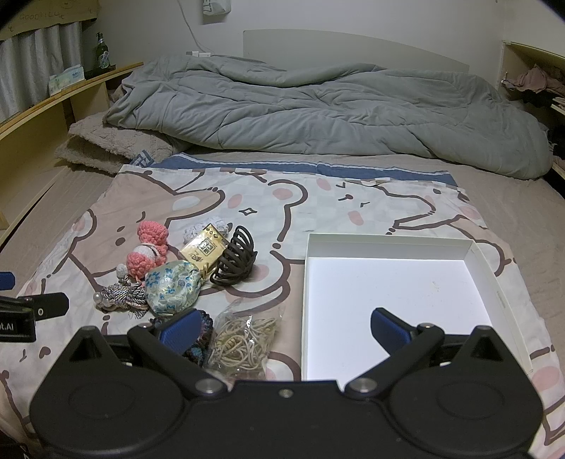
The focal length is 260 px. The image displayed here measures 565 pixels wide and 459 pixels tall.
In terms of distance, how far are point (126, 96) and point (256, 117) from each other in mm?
431

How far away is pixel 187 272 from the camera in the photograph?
37.0cm

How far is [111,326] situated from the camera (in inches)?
12.91

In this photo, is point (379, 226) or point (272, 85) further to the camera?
point (272, 85)

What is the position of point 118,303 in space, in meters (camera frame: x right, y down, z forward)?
(-0.265, 0.090, 0.343)

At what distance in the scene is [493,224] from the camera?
0.517 metres

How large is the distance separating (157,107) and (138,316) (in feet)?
2.139

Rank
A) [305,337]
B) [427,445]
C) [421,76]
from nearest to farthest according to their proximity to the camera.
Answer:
[427,445] → [305,337] → [421,76]

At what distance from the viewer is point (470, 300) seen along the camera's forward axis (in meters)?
0.362

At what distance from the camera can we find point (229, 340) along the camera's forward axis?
29.7 centimetres

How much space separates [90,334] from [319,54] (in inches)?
51.86

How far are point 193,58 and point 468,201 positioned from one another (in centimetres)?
110.9

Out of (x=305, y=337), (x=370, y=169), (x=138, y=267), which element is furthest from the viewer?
(x=370, y=169)

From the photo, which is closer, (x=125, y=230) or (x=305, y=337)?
(x=305, y=337)

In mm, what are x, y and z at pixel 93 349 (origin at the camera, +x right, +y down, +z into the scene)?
(-67, 36, 67)

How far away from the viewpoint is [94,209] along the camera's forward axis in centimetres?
51.2

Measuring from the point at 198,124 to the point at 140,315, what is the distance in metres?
0.605

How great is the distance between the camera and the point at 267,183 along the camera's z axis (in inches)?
23.78

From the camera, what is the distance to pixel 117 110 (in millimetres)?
604

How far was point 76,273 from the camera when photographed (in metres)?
0.397

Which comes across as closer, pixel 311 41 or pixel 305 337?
pixel 305 337

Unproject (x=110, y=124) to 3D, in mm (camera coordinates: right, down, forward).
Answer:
(-578, -395, 644)

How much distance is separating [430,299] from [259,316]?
10.51 inches
